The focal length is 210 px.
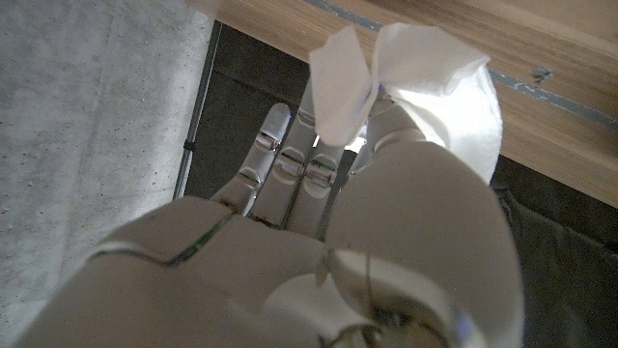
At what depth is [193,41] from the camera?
0.588 metres

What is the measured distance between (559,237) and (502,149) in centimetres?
21.7

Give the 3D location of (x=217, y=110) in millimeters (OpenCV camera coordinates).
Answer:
(-274, -188, 617)

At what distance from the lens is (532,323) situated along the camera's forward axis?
47.1cm

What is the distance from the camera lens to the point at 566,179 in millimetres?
400

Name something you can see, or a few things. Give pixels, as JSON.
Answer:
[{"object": "white tissue", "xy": [410, 82]}]

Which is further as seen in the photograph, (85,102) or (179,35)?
(179,35)

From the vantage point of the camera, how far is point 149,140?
1.974 feet

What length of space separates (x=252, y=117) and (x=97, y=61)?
0.314 meters

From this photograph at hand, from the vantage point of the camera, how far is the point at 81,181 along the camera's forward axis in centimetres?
49.4

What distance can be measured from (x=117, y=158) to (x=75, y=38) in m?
0.253

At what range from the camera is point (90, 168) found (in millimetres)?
499

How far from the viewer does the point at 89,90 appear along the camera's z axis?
1.419 feet

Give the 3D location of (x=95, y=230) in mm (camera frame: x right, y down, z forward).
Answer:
(-589, 122, 580)

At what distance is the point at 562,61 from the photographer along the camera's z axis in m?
0.166

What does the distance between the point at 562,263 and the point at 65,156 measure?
1.053m

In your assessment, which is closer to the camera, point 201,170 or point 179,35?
point 179,35

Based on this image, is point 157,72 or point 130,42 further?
point 157,72
